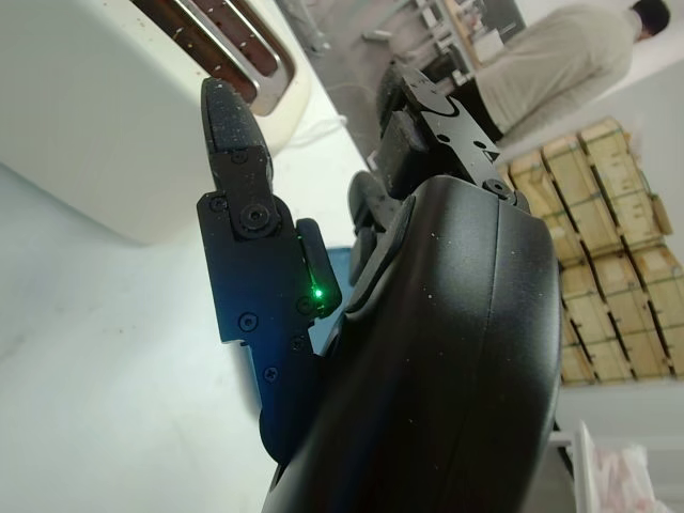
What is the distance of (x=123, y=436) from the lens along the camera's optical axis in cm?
21.5

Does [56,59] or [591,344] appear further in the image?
[591,344]

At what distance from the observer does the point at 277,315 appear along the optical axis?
7.2 cm

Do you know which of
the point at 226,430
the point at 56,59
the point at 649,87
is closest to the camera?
the point at 56,59

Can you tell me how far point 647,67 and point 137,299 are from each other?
11.964 ft

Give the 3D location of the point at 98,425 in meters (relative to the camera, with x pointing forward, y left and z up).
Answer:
(0.206, 0.152, -0.113)

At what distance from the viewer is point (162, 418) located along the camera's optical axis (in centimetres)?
23.5

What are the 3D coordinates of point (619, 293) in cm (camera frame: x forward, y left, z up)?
(262.4, -236.1, -33.7)

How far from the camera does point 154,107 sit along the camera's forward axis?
154mm

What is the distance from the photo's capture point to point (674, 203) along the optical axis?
247.7 cm

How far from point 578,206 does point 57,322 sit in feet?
11.52

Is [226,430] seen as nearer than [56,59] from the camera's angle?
No

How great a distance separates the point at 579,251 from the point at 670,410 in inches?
62.77

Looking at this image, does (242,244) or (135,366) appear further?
(135,366)

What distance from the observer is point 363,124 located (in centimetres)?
224.3

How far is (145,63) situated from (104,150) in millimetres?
67

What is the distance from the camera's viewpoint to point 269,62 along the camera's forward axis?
7.96 inches

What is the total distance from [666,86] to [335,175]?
3.30 metres

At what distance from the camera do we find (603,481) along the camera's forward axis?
1164 millimetres

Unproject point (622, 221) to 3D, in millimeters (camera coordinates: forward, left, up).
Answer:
(2665, -2426, 258)

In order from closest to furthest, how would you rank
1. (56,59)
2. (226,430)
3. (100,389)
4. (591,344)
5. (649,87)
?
(56,59), (100,389), (226,430), (649,87), (591,344)

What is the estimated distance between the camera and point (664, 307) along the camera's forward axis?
245.4 cm

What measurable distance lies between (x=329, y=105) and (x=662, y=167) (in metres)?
3.24
